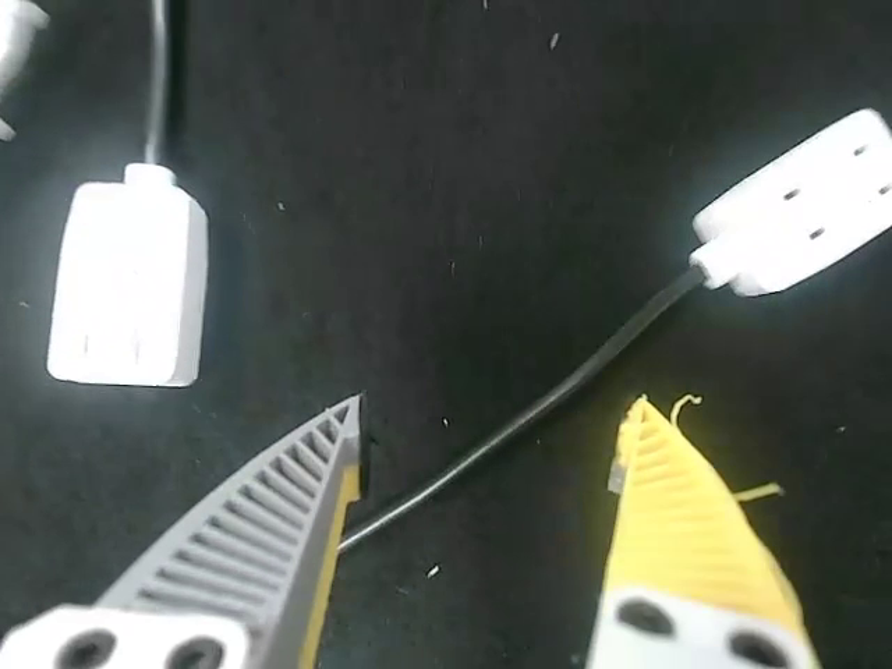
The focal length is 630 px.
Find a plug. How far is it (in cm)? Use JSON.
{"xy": [131, 282], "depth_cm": 15.5}
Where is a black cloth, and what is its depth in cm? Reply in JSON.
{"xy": [448, 198], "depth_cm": 18.2}
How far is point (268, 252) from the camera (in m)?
0.18
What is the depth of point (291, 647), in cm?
7.9
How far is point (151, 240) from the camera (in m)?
0.16
